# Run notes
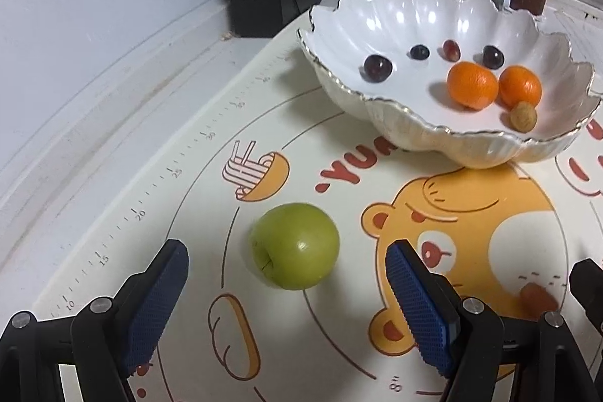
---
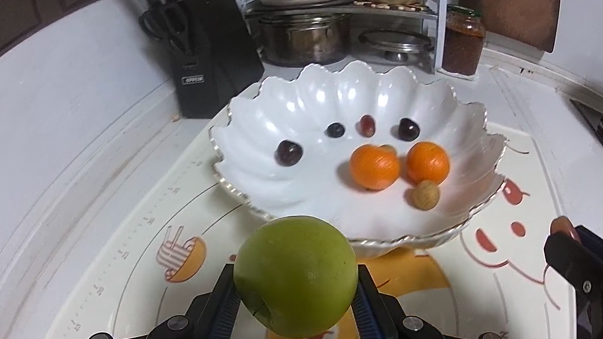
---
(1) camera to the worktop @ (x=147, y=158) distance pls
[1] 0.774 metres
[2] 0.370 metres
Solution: 2
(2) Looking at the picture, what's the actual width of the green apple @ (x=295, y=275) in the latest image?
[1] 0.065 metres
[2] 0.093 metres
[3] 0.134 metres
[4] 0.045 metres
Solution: 4
